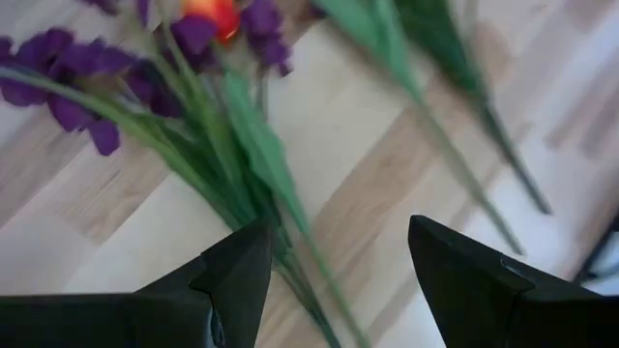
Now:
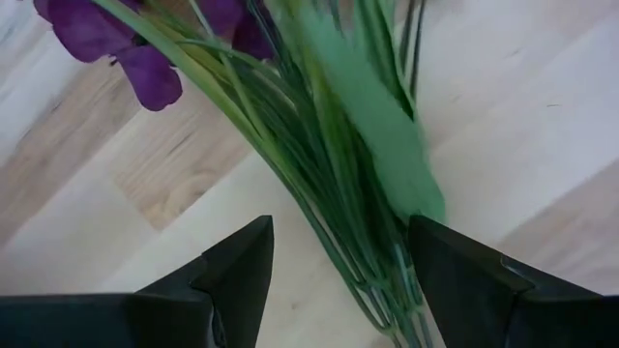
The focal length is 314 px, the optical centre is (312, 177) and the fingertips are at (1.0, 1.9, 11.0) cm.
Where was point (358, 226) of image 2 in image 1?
[249, 209]
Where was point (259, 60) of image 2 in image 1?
[167, 117]
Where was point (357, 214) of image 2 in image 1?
[247, 202]
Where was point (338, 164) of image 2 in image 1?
[231, 174]
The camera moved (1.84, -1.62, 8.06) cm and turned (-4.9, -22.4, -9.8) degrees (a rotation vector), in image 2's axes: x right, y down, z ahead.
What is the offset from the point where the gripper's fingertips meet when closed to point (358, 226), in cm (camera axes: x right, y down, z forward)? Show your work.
Match in image 1: (249, 209)
Lens distortion: small
With the camera's turn undone = (249, 209) rotated by (4.9, 22.4, 9.8) degrees = (371, 181)
Disparity in y = 181 - 226 = -45 px
Pixels from centre = 181 - 177 = 4 px
Depth = (focal length * move down - pixels from centre * move ahead) / disparity = (314 * (-1.62) - 4 * 8.06) / (-45) = (-508.68 - 32.24) / (-45) = -540.92 / (-45) = 12.0 cm
Right of the camera = (x - centre x) * depth / focal length = (358 - 312) * 12.0 / 314 = 1.8 cm
Down from the camera = (y - centre y) * depth / focal length = (226 - 177) * 12.0 / 314 = 1.9 cm
Offset = (right, down, depth) - fingertips = (1.8, 1.9, 12.0) - (1.0, 1.9, 11.0) = (0.8, 0.0, 1.0) cm
Between the fingers? maybe
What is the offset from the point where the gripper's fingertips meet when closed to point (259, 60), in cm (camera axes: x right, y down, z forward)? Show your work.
Match in image 1: (167, 117)
Lens distortion: small
With the camera's turn undone = (167, 117) rotated by (4.9, 22.4, 9.8) degrees = (310, 83)
Disparity in x = 310 - 259 = 51 px
Pixels from centre = 310 - 312 = -2 px
Depth = (focal length * move right - pixels from centre * move ahead) / disparity = (314 * 1.84 - (-2) * 8.06) / 51 = (577.76 - (-16.12)) / 51 = 593.88 / 51 = 11.6 cm
Right of the camera = (x - centre x) * depth / focal length = (259 - 312) * 11.6 / 314 = -2.0 cm
Down from the camera = (y - centre y) * depth / focal length = (60 - 177) * 11.6 / 314 = -4.3 cm
Offset = (right, down, depth) - fingertips = (-2.0, -4.3, 11.6) - (1.0, 1.9, 11.0) = (-3.0, -6.2, 0.6) cm
Between the fingers? no
